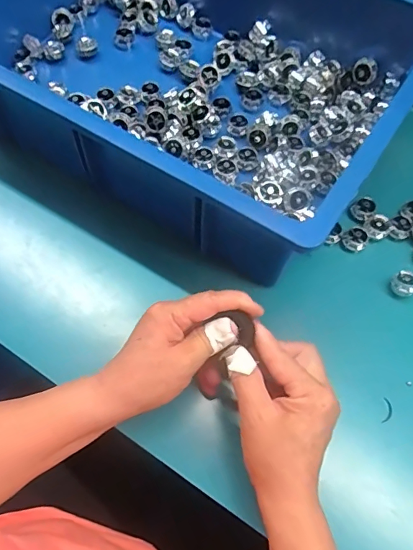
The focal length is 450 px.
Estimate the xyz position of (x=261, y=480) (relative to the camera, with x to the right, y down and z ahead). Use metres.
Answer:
(0.039, 0.146, 0.303)

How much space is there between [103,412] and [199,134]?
32.5 centimetres

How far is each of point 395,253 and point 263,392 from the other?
245 millimetres

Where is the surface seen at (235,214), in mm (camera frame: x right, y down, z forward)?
(22, -44, 362)

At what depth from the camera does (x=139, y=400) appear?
12.54 inches

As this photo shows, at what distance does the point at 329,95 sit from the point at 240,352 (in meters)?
0.347

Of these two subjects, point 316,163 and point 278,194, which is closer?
point 278,194

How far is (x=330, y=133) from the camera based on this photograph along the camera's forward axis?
526 millimetres

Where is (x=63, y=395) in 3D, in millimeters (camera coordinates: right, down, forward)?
(-108, 92, 323)

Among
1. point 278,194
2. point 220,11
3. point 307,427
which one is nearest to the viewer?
point 307,427

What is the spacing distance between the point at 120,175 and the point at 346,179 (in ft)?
0.685

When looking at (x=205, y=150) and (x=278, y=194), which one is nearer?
(x=278, y=194)

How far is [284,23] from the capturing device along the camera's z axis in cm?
57.8

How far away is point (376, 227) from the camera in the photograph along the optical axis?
0.476 m

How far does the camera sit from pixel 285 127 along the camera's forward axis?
51.6 centimetres

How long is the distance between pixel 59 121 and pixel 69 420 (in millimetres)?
254

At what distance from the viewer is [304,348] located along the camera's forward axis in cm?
35.0

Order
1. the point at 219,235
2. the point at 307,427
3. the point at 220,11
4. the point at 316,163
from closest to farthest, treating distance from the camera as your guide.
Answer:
the point at 307,427, the point at 219,235, the point at 316,163, the point at 220,11

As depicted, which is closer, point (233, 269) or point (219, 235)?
point (219, 235)

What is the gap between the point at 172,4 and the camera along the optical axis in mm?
625

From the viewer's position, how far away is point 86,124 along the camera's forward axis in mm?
390

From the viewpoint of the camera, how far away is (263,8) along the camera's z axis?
57.4 centimetres

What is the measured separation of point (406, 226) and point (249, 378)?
0.260 m
